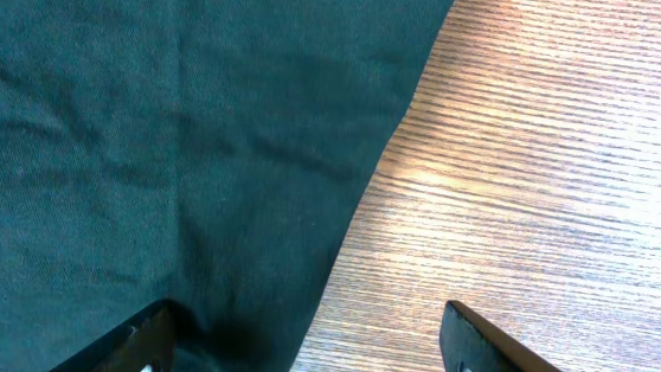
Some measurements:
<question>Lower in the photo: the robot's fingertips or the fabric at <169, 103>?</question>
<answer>the robot's fingertips</answer>
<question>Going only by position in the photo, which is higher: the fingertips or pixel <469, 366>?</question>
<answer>the fingertips</answer>
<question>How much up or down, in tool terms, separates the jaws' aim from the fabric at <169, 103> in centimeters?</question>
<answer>4.8cm up</answer>
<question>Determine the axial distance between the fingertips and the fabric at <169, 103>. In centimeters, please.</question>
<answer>2.3cm</answer>
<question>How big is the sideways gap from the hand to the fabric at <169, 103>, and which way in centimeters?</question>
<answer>3.4cm to the left</answer>
